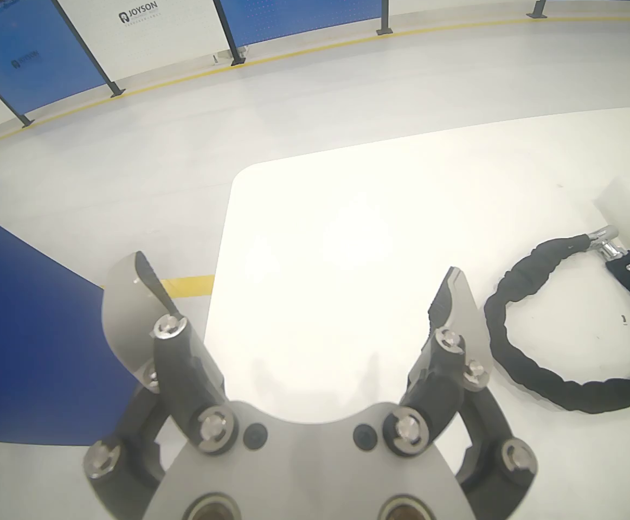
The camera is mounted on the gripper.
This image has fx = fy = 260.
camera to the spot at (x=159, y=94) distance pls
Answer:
about 8.3 feet
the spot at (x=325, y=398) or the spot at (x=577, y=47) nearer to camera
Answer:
the spot at (x=325, y=398)
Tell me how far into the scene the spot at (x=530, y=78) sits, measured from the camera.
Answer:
about 5.3 feet
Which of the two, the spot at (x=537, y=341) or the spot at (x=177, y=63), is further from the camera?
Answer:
the spot at (x=177, y=63)
